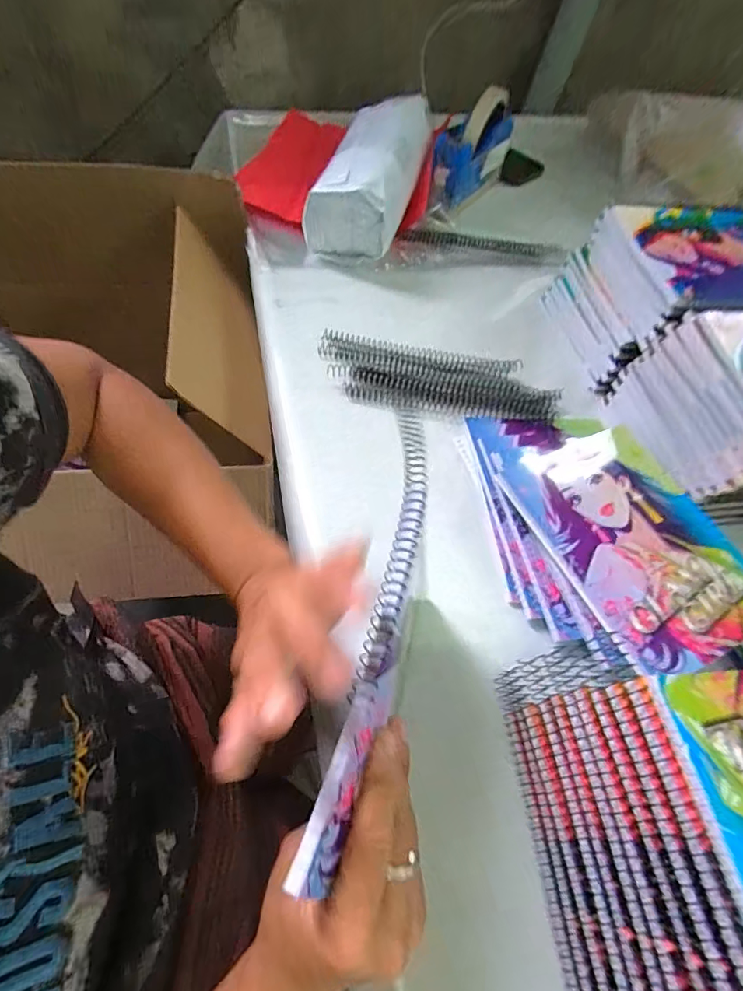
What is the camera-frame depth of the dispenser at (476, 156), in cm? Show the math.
Opposite edges: (505, 88), (433, 210)
Physical span parallel to the image plane: about 19.5 cm
Span in pixels = sqrt((505 - 433)^2 + (210 - 88)^2) = 142 px
Focal length: about 450 px
Distance from the camera = focal length * physical span / span in pixels = 450 * 19.5 / 142 = 61.8 cm
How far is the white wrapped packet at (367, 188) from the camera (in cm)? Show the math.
Opposite edges: (399, 96), (334, 259)
Physical span parallel to the image plane: about 22.4 cm
Span in pixels = sqrt((399 - 334)^2 + (259 - 96)^2) = 175 px
Distance from the camera = focal length * physical span / span in pixels = 450 * 22.4 / 175 = 57.6 cm
